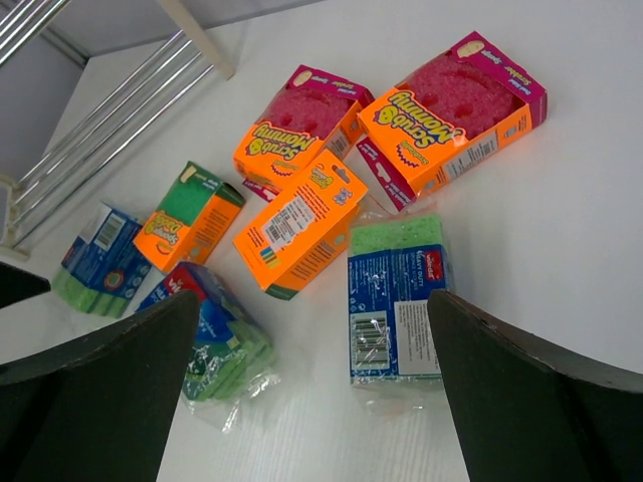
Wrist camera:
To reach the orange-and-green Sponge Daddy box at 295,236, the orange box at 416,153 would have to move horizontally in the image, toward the left.
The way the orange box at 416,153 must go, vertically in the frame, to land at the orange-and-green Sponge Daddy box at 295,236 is down.
